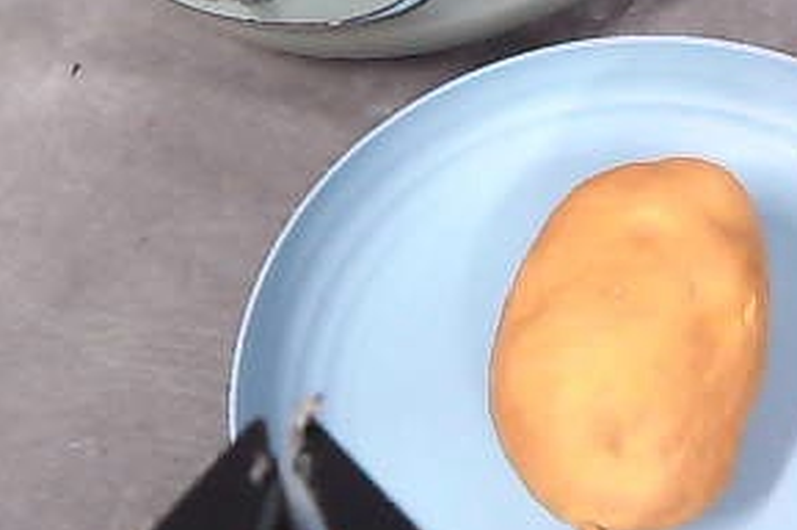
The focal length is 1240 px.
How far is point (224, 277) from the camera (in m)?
0.394
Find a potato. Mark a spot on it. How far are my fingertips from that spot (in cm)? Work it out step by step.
Where the fingertips would meet: pixel (282, 451), depth: about 13.4 cm
Potato: pixel (627, 368), depth: about 27.6 cm
Forward = object depth - fingertip depth = 27.6 - 13.4 = 14.2 cm
Right of the fingertips: about 7.6 cm
Down from the fingertips: about 0.9 cm
Straight-line distance = sqrt(forward^2 + right^2 + down^2) = sqrt(14.2^2 + 7.6^2 + 0.9^2) = 16.1 cm
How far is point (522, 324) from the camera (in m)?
0.296
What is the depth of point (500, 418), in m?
0.296
